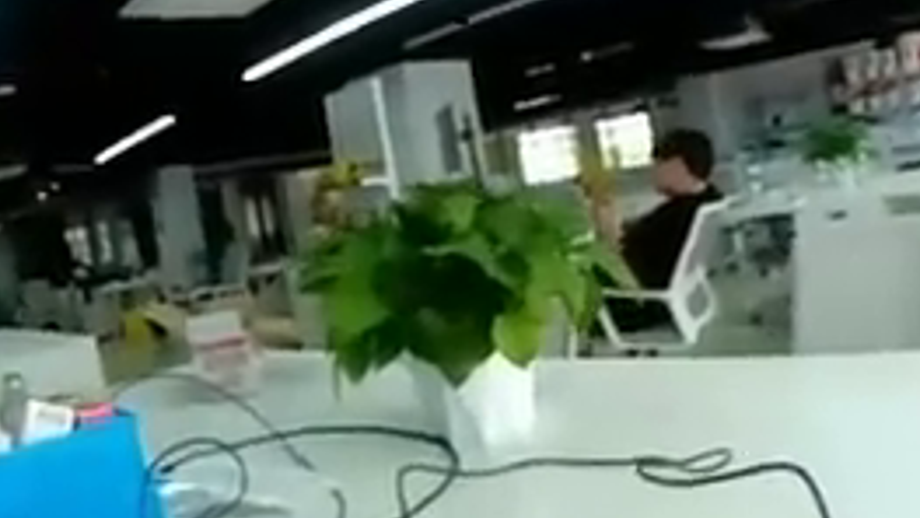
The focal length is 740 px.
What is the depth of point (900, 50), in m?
4.92
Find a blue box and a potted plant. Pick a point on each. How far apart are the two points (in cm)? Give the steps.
Blue box: at (61, 509), depth ≈ 52.5 cm
Potted plant: at (449, 281), depth ≈ 76.7 cm
Gap in the image plane ≈ 39.5 cm
Depth gap = 76.7 − 52.5 = 24.2 cm
Straight-line distance = √(gap in the image plane² + depth gap²) = √(39.5² + 24.2²) = 46.3 cm
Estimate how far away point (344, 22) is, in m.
4.80
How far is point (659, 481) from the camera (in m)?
0.66
